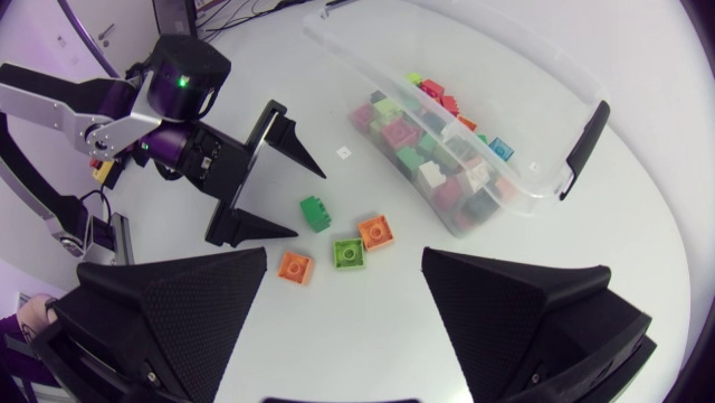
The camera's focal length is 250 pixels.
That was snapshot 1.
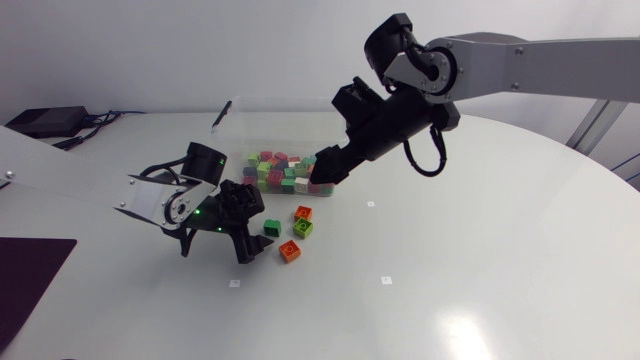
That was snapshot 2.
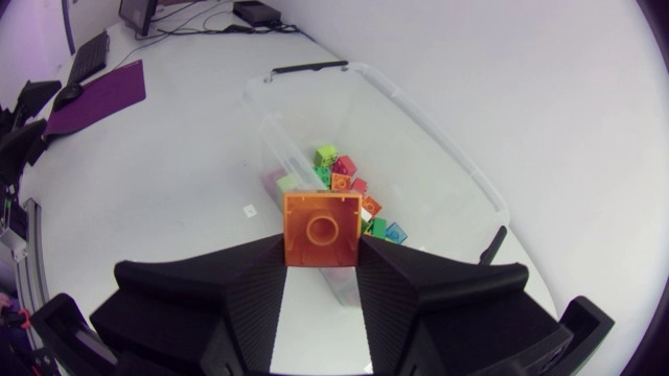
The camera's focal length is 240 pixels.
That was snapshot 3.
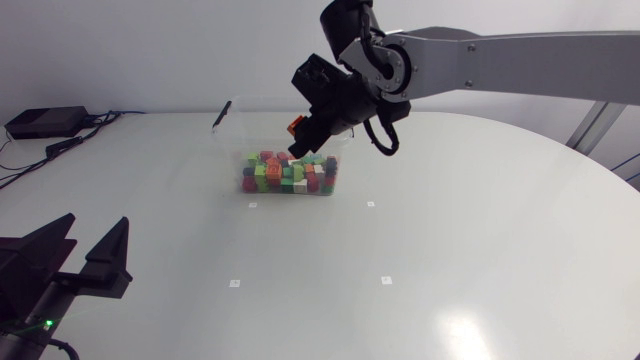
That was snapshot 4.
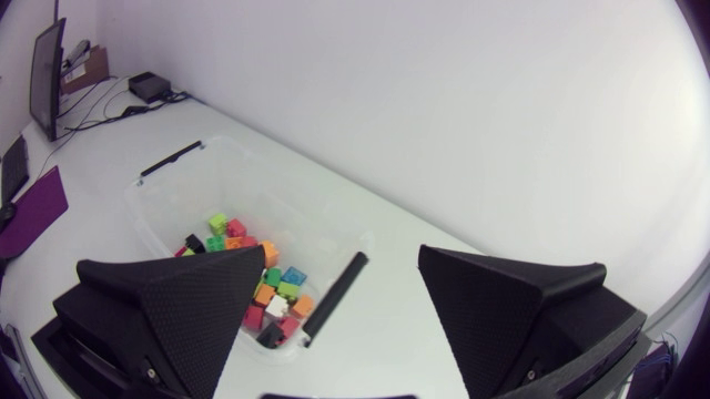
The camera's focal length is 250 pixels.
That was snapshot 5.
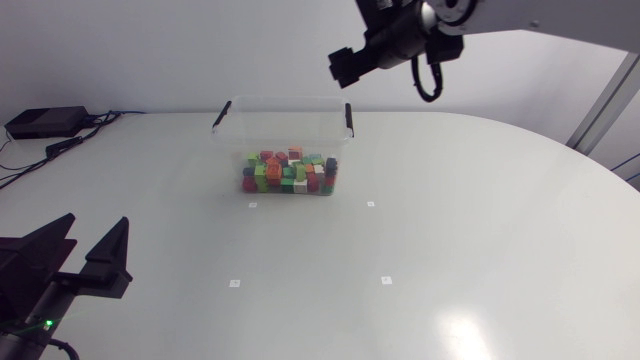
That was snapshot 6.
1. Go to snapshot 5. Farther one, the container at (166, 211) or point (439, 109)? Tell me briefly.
My answer is point (439, 109).
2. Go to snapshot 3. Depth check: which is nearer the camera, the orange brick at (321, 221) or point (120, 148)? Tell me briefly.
The orange brick at (321, 221) is closer.
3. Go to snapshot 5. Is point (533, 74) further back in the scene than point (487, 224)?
Nope
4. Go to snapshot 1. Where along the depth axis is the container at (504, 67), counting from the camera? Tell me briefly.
I'd say 0.228 meters.
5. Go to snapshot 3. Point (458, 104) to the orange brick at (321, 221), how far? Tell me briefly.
About 0.522 meters, straight-line.
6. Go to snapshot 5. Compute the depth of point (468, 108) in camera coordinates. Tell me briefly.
Estimated at 0.418 meters.
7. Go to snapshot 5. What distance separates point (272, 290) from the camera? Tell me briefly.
It's roughly 0.336 meters from the lens.
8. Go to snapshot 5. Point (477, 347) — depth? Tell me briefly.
It's roughly 0.062 meters from the lens.
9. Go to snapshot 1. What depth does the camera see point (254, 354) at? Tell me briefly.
Estimated at 0.244 meters.
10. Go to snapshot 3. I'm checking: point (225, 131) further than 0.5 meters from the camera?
Nope
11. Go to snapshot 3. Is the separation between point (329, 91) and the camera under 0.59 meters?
Yep
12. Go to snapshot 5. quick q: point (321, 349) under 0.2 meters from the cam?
Nope
